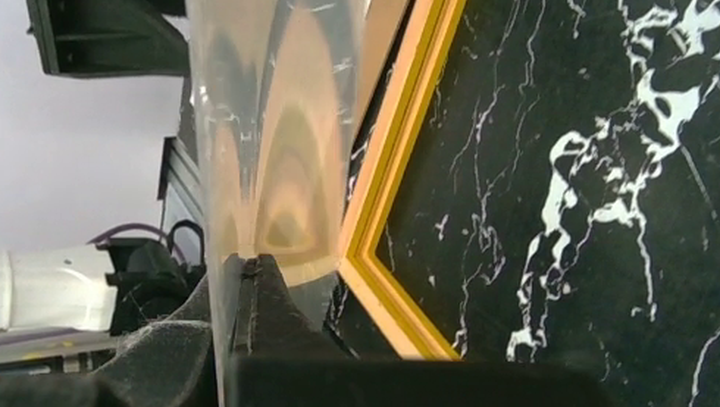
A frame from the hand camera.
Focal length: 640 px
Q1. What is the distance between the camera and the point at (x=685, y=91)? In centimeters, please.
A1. The camera is 27.1 centimeters from the point at (x=685, y=91).

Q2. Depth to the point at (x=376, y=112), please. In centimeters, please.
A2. That's 43.7 centimeters.

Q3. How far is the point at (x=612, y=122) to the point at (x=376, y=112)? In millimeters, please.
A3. Straight line: 173 millimeters.

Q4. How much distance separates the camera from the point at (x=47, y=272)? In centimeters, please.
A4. That's 49.3 centimeters.

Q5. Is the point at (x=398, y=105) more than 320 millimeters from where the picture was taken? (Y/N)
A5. Y

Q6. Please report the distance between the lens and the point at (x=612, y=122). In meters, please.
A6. Roughly 0.298 meters from the viewpoint.

